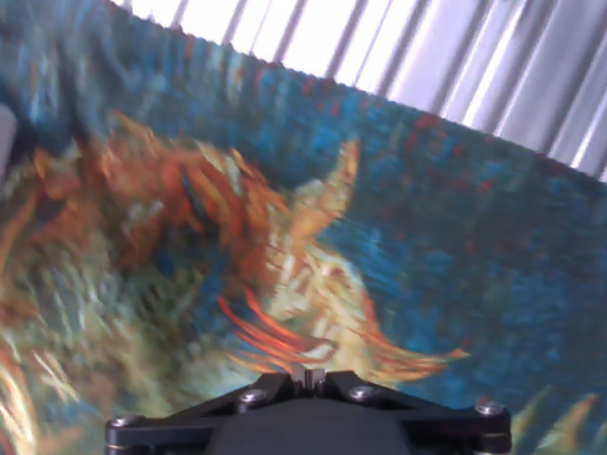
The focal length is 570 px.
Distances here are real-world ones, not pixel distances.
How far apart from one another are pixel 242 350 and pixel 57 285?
0.15 m

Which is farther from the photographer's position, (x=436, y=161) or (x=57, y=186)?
(x=57, y=186)

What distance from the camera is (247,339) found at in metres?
0.42

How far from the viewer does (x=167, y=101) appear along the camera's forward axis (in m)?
0.42

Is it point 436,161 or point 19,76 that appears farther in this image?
point 19,76

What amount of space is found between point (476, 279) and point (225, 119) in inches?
8.42

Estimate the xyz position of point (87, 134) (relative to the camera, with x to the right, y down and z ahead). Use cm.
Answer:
(-15.9, -6.9, 42.6)

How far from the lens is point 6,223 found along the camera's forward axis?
0.43 m

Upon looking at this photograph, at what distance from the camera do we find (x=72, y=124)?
0.43 m

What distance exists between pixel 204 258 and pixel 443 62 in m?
0.22

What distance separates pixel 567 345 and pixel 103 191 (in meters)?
0.35

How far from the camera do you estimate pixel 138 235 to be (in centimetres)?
42.5

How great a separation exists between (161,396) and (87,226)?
136mm

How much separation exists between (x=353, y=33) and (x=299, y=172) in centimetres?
10.7

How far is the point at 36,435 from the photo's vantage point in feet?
1.44

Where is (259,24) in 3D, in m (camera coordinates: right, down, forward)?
(-0.032, -0.147, 0.414)

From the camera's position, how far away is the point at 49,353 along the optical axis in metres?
0.43

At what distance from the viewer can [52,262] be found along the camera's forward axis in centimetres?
43.2

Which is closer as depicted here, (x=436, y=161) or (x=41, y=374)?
(x=436, y=161)

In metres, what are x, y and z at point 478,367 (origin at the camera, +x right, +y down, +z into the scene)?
(0.124, 0.099, 0.403)

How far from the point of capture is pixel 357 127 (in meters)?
0.41
